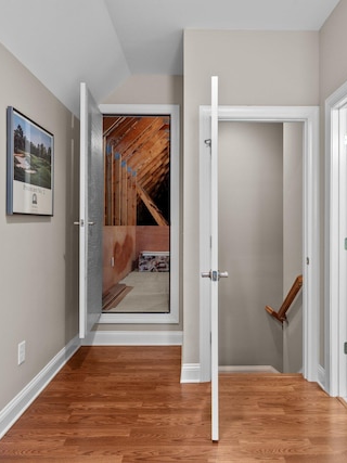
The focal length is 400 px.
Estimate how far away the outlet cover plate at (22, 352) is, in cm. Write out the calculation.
Opposite edges: (21, 341), (21, 364)
Actual size ≈ 13.6 cm
Apparent size = 364 − 341 = 23 px
Depth = focal length × actual size ÷ apparent size = 400 × 13.6 ÷ 23 = 236.5 cm
